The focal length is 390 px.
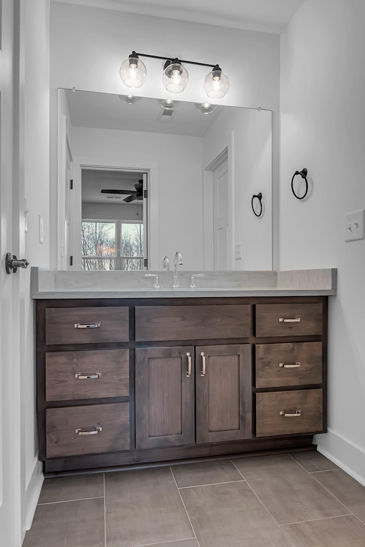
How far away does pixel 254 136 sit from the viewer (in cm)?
251

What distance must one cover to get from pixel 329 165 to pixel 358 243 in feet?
1.57

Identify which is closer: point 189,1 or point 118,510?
point 118,510

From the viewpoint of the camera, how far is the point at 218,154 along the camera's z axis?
2424 mm

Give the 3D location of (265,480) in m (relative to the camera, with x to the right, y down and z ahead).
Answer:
(0.36, 0.91, 1.71)

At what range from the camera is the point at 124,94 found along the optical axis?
90.7 inches

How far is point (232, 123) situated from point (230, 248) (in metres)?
0.78

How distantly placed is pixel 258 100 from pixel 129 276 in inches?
55.1

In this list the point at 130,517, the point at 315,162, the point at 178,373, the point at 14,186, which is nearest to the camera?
the point at 14,186

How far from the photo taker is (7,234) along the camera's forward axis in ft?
3.86

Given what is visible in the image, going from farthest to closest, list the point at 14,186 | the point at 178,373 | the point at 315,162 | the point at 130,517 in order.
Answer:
the point at 315,162 > the point at 178,373 > the point at 130,517 > the point at 14,186

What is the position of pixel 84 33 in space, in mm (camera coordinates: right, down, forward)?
(-559, -1373, 2242)

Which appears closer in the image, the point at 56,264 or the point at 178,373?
the point at 178,373

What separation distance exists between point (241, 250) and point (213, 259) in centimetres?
19

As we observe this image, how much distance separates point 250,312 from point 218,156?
106 centimetres

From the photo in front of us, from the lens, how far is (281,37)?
2516 millimetres

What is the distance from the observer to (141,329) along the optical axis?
69.8 inches

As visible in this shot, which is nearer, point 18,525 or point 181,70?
point 18,525

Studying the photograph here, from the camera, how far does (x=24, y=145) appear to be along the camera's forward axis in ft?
4.55

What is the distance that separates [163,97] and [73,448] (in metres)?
1.98

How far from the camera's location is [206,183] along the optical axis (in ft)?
7.96

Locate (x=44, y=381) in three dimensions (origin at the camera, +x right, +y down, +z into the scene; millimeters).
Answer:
(-593, 463, 1683)

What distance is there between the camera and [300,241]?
2.28m
